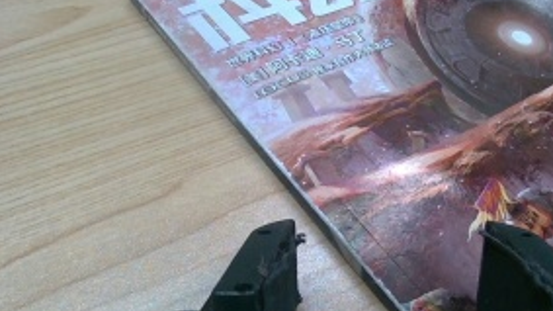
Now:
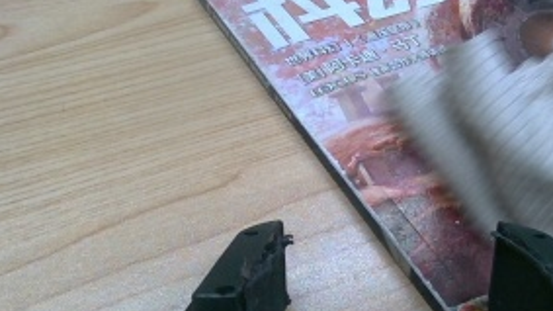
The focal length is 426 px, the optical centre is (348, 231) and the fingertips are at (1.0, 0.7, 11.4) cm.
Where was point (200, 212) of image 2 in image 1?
[141, 224]
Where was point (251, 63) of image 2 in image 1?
[190, 67]
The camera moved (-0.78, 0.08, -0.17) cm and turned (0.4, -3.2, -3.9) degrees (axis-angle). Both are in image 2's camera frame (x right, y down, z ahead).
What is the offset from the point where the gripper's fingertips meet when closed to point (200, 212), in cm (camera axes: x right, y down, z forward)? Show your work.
Match in image 1: (141, 224)
Lens distortion: small
With the camera's turn undone = (141, 224) rotated by (-0.4, 3.2, 3.9) degrees = (171, 214)
Shift in x = 171 - 200 = -29 px
Pixels from centre = 171 - 348 = -177 px
Depth = (focal length * move right - pixels from centre * move ahead) / shift = (426 * (-0.78) - (-177) * (-0.17)) / (-29) = (-332.28 - 30.09) / (-29) = -362.37 / (-29) = 12.5 cm
Right of the camera = (x - centre x) * depth / focal length = (200 - 348) * 12.5 / 426 = -4.3 cm
Down from the camera = (y - centre y) * depth / focal length = (212 - 231) * 12.5 / 426 = -0.6 cm
Offset = (right, down, depth) - fingertips = (-4.3, -0.6, 12.5) - (1.0, 0.7, 11.4) = (-5.3, -1.3, 1.1) cm
Between the fingers? no
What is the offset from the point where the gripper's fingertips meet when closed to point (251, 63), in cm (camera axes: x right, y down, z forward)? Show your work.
Match in image 1: (190, 67)
Lens distortion: small
With the camera's turn undone = (190, 67) rotated by (-0.4, 3.2, 3.9) degrees = (228, 64)
Shift in x = 228 - 251 = -23 px
Pixels from centre = 228 - 348 = -120 px
Depth = (focal length * move right - pixels from centre * move ahead) / shift = (426 * (-0.78) - (-120) * (-0.17)) / (-23) = (-332.28 - 20.4) / (-23) = -352.68 / (-23) = 15.3 cm
Right of the camera = (x - centre x) * depth / focal length = (251 - 348) * 15.3 / 426 = -3.5 cm
Down from the camera = (y - centre y) * depth / focal length = (63 - 231) * 15.3 / 426 = -6.0 cm
Offset = (right, down, depth) - fingertips = (-3.5, -6.0, 15.3) - (1.0, 0.7, 11.4) = (-4.5, -6.7, 3.9) cm
Between the fingers? no
